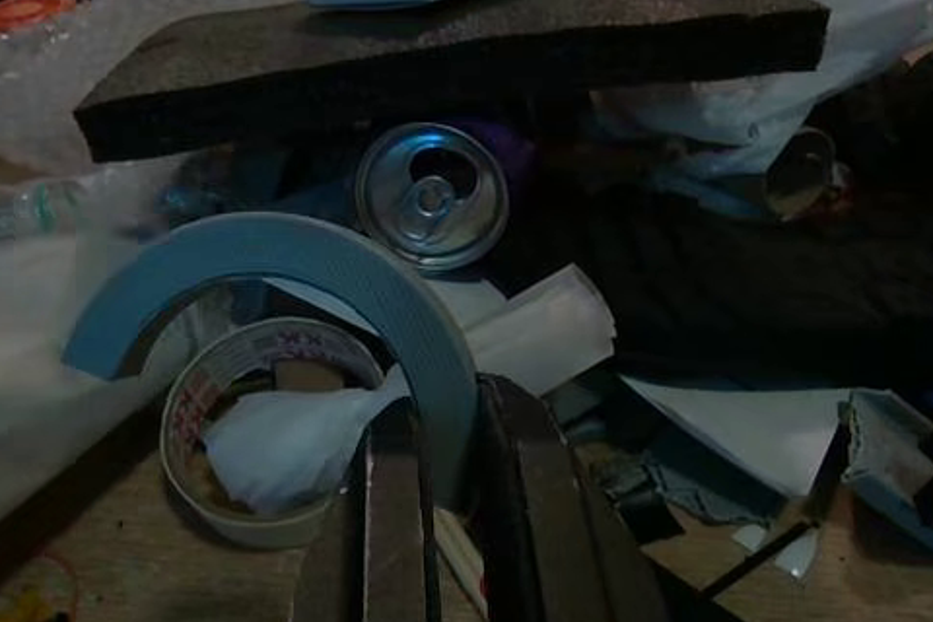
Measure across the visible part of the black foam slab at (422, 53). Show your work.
Real span ≈ 21.8 cm
Opposite edges: (84, 98), (816, 2)
Apparent span = sqrt((816 - 84)^2 + (98 - 2)^2) = 738 px
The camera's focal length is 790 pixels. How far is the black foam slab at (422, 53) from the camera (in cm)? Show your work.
Distance = focal length * real span / apparent span = 790 * 21.8 / 738 = 23.3 cm
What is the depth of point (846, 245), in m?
0.29
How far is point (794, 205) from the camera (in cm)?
30.6
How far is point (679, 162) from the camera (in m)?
0.29
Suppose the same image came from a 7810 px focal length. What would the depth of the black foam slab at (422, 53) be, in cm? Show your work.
Distance = focal length * real span / apparent span = 7810 * 21.8 / 738 = 230.7 cm
